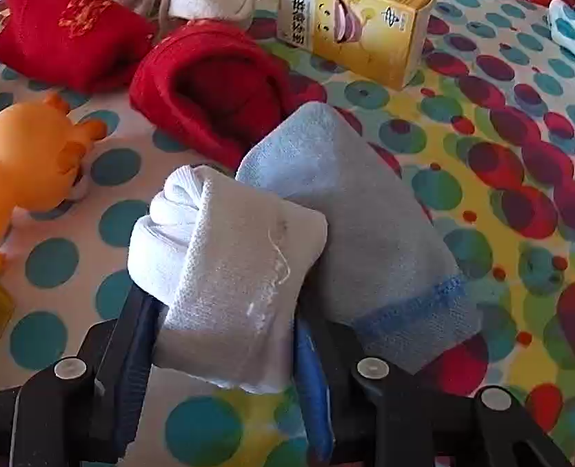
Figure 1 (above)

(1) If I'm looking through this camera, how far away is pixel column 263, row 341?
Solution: 9.5 centimeters
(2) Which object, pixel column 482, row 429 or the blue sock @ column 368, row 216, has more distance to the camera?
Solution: The blue sock @ column 368, row 216
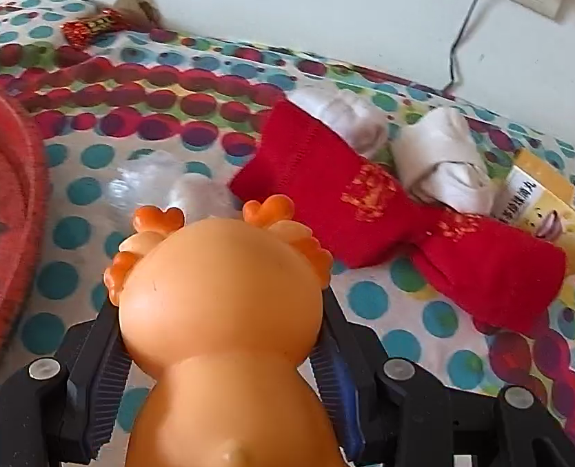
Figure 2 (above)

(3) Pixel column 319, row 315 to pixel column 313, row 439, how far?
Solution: 3.2 centimeters
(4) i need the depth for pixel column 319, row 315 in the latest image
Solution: 10.2 centimeters
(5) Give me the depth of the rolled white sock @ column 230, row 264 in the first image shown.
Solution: 9.2 centimeters
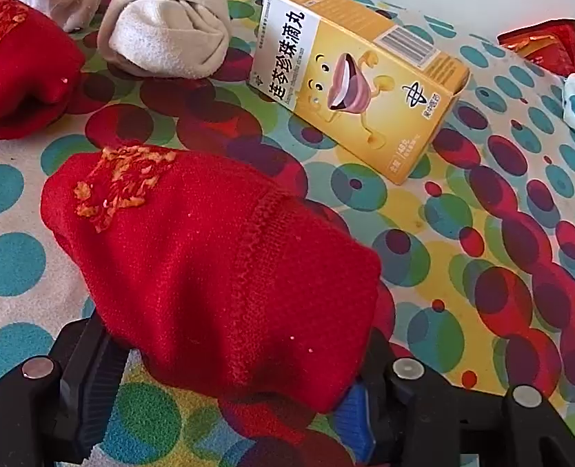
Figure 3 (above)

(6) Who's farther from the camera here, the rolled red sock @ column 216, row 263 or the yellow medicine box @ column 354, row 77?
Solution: The yellow medicine box
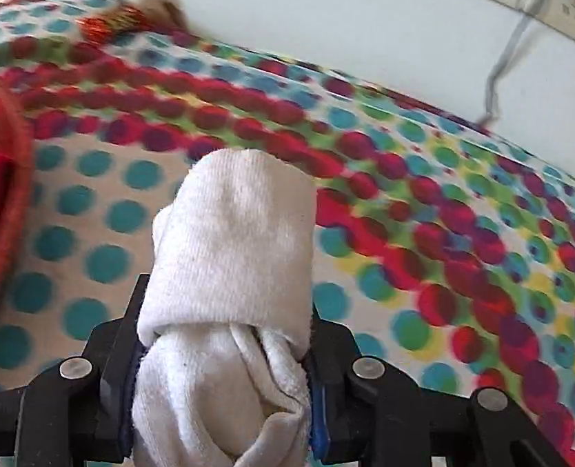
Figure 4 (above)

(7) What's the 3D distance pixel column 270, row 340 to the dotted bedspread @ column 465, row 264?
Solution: 20.4 centimeters
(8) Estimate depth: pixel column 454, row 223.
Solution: 27.3 centimeters
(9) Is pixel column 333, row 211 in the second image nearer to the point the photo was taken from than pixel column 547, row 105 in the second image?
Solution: Yep
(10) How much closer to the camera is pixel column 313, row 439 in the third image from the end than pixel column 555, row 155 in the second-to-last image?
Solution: 14.5 centimeters
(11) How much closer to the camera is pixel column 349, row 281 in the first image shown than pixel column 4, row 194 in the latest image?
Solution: 6.9 centimeters
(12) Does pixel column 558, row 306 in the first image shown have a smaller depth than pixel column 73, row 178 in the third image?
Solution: Nope
